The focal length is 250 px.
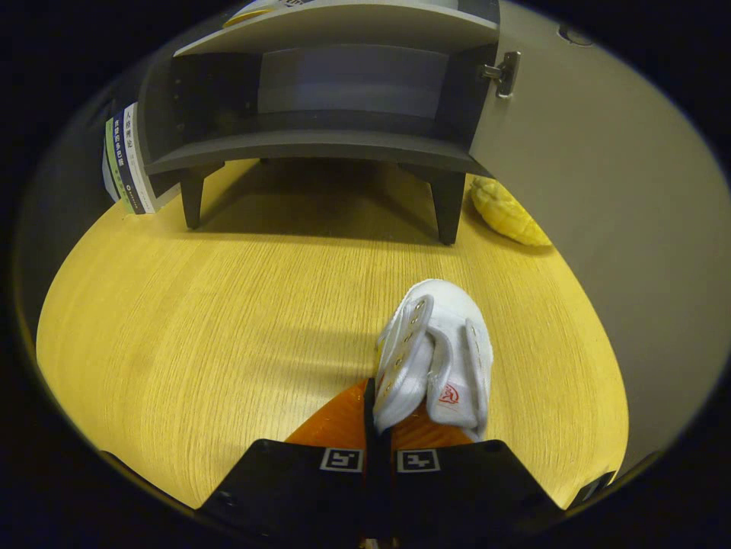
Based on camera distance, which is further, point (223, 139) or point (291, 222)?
point (291, 222)

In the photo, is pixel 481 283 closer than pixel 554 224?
No

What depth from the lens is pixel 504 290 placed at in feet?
0.770

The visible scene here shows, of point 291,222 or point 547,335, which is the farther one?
point 291,222

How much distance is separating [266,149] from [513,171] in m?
0.190

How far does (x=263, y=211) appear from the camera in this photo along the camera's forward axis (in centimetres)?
31.5

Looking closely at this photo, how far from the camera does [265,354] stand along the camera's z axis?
0.577 feet

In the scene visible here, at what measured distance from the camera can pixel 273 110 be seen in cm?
35.2

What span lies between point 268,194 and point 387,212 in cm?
18.8

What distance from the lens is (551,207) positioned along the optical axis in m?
0.099

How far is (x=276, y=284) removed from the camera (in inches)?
8.93

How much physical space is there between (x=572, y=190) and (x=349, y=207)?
276mm

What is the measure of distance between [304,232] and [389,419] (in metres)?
0.245

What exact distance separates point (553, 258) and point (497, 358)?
0.721 feet

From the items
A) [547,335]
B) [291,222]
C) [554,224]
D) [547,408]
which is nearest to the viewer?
[554,224]

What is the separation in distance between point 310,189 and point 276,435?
0.360 metres

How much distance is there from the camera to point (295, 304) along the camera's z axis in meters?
0.212

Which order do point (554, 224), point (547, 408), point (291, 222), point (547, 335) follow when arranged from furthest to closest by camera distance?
point (291, 222), point (547, 335), point (547, 408), point (554, 224)

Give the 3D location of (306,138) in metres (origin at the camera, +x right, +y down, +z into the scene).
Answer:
(-0.054, -0.137, 0.184)

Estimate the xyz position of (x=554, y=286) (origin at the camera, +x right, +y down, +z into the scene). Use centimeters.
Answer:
(23.1, 1.4, 24.3)

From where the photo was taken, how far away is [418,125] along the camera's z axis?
0.906 feet

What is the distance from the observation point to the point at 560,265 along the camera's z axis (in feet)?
0.894

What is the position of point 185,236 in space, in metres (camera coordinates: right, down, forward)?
(-0.248, -0.062, 0.275)
